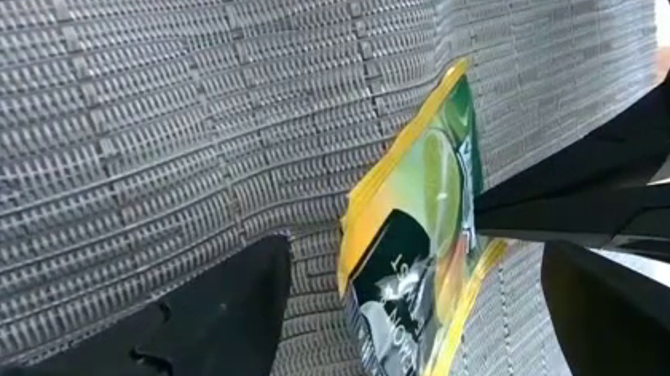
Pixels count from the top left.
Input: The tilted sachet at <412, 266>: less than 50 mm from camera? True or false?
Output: false
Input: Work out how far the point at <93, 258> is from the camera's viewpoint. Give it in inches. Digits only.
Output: 3.4
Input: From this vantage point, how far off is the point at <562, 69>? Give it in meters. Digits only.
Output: 0.165
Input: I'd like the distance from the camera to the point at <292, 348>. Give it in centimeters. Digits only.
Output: 11.2
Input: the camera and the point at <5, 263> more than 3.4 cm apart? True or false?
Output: true
